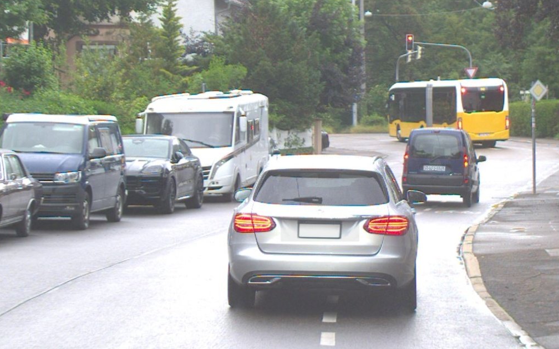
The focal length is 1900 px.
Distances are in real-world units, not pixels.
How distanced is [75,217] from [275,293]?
16.4 m

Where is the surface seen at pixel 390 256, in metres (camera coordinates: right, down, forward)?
(0.96, 0.71, 16.61)

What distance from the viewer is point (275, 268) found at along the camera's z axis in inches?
655

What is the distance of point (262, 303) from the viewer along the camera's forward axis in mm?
17294

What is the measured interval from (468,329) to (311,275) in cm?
149

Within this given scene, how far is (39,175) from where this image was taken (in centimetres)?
2996

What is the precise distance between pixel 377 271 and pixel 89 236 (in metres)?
15.3

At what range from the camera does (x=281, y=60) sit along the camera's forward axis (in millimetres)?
73316

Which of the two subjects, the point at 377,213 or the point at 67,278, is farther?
the point at 67,278

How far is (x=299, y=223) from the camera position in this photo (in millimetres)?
16614

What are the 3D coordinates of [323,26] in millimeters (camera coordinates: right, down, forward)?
(1783, -6052, 78040)

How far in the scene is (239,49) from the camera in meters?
77.3

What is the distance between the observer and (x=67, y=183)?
32.4 metres

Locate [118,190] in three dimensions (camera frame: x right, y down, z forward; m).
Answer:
(-2.90, 0.30, 34.26)

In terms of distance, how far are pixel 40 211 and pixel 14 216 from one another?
173 centimetres

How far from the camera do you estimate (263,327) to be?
54.5 ft

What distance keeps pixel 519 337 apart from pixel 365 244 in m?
1.53

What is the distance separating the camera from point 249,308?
17.2 m

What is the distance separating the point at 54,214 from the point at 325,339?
16.3 meters
